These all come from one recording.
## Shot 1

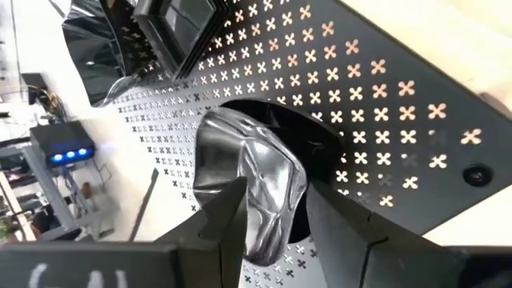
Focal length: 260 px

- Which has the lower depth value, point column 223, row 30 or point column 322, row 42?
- Point column 322, row 42.
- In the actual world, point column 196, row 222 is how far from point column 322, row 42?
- Roughly 110 mm.
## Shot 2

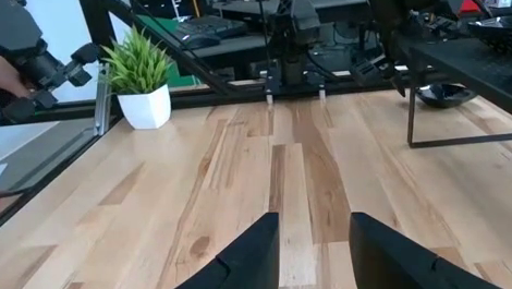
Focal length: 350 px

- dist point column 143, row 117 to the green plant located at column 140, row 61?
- Roughly 98 mm.
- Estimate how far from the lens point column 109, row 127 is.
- Roughly 699 mm.
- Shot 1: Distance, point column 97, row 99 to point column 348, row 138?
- Roughly 229 mm.
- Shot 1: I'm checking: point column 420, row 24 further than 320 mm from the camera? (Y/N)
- N.
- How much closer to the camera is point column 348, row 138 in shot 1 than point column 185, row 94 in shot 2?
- 649 mm.
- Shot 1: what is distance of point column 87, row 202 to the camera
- Roughly 2987 mm.
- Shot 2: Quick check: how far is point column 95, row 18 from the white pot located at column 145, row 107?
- Roughly 188 mm.
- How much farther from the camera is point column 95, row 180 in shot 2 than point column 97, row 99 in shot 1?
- 271 mm.
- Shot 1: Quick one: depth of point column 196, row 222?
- Roughly 66 mm.
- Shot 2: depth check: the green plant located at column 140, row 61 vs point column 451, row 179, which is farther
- The green plant located at column 140, row 61.
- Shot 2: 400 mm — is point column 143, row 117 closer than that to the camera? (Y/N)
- N.
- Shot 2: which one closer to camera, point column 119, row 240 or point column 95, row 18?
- Point column 119, row 240.
